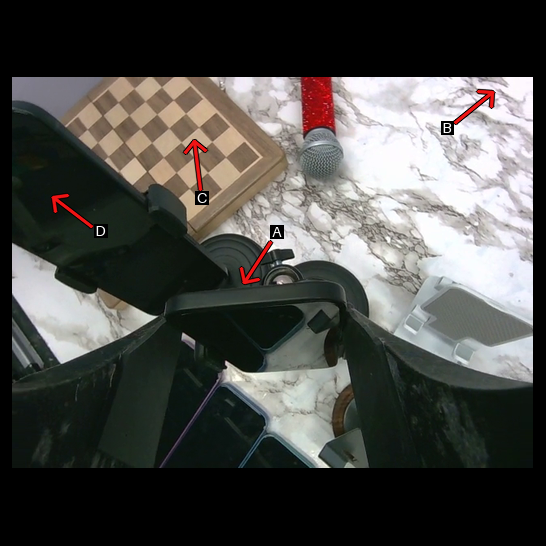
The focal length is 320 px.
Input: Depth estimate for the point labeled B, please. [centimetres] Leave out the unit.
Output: 37.6
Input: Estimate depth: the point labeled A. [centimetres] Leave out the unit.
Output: 37.3
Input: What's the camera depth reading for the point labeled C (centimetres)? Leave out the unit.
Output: 41.1
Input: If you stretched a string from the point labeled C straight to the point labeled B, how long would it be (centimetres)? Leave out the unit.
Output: 36.7
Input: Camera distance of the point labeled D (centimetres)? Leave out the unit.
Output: 14.5
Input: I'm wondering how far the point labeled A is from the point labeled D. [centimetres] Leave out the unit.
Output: 24.1
